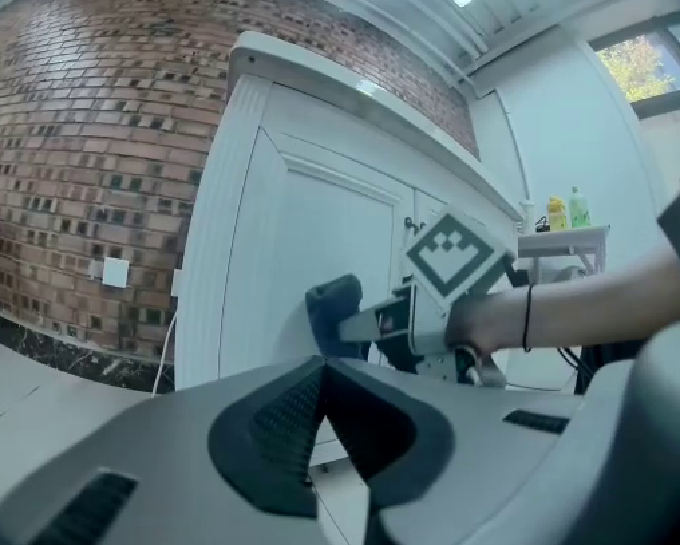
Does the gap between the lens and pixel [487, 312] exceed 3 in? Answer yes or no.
yes
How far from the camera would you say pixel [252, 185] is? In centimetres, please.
22.3
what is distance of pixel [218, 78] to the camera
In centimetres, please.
54.2
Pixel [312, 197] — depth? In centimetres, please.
26.8
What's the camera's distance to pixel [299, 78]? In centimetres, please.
22.3
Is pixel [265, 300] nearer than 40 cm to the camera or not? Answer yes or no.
yes
